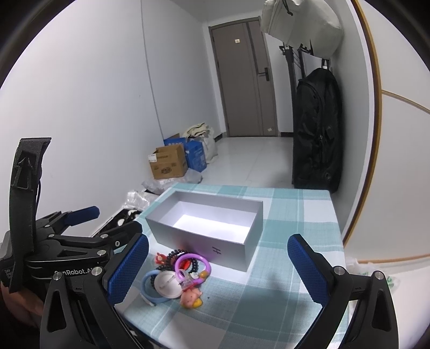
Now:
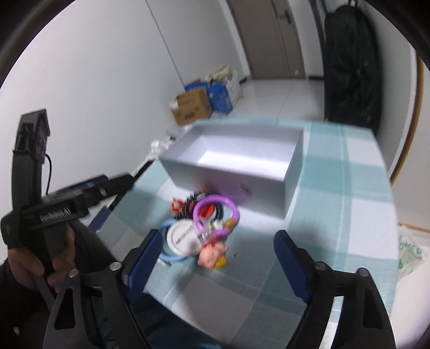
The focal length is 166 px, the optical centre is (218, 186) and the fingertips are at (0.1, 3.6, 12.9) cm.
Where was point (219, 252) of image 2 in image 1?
[196, 295]
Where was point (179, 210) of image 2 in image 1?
[162, 262]
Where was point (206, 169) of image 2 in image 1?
[184, 232]
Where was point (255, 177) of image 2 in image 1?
[223, 240]
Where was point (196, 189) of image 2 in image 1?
[176, 247]
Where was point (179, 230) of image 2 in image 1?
[163, 278]
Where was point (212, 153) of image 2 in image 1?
[188, 217]
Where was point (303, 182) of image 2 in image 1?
[263, 242]
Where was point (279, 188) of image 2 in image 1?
[240, 249]
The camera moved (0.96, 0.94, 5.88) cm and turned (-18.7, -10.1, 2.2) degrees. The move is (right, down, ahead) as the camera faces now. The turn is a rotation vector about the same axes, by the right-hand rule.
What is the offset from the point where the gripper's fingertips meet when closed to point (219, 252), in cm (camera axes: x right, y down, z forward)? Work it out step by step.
In image 1: (196, 295)
Lens distortion: too large to triangulate
Estimated depth ~ 15.6 cm
Right of the camera ~ 0.0 cm
Down from the camera ~ 6.6 cm
From the fingertips = (right, down, depth) - fingertips = (0.0, 6.6, 15.6) - (0.1, 3.6, 12.9) = (-0.1, 3.0, 2.7) cm
Between the fingers? no
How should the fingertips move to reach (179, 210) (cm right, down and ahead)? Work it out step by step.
In image 1: (162, 262)
Lens distortion: too large to triangulate
Estimated depth ~ 21.0 cm
Right of the camera ~ -5.1 cm
Down from the camera ~ 3.1 cm
From the fingertips = (right, down, depth) - fingertips = (-5.1, 3.1, 21.0) - (0.1, 3.6, 12.9) = (-5.2, -0.5, 8.1) cm
Between the fingers? no
